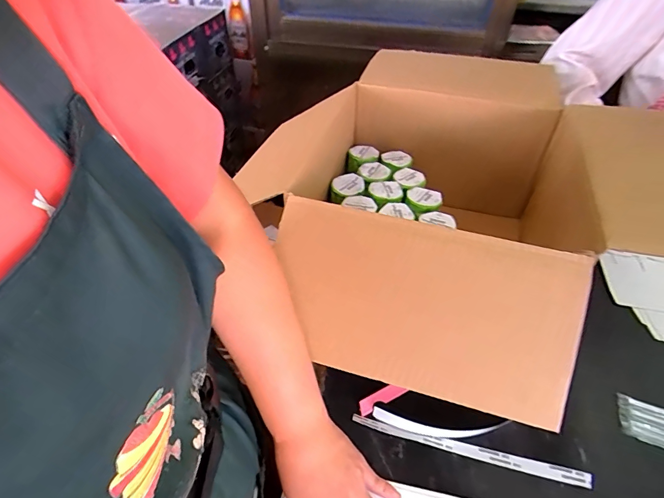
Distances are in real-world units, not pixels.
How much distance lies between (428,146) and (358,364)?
47.3 cm

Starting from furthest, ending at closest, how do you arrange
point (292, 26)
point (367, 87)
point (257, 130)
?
point (257, 130) > point (292, 26) > point (367, 87)

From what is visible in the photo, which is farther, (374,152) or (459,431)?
(374,152)

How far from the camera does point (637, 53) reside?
723 millimetres

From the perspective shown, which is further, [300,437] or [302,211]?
[302,211]

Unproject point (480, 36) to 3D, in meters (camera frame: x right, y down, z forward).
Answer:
(0.384, -0.552, 1.041)

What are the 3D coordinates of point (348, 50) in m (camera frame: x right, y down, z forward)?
(0.044, -0.545, 1.099)

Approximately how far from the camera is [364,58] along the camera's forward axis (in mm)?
1082

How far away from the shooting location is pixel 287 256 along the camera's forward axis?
44.1 centimetres

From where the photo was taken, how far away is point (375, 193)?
61.3cm

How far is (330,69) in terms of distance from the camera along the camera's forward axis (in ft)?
3.849

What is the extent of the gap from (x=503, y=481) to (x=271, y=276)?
12.98 inches

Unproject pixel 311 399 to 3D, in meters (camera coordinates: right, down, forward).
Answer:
(-0.019, 0.143, 0.381)

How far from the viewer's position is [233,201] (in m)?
0.344

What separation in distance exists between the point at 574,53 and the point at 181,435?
0.866 metres

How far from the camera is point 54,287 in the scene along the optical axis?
0.497ft

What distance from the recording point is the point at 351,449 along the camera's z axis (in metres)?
0.395

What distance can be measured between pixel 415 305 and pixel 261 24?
41.15 inches

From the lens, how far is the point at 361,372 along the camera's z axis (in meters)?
0.409

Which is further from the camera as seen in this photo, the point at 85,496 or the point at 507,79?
the point at 507,79

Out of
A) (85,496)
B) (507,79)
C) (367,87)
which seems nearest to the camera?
(85,496)

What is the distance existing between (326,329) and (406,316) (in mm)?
84

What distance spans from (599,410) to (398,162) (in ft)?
1.474
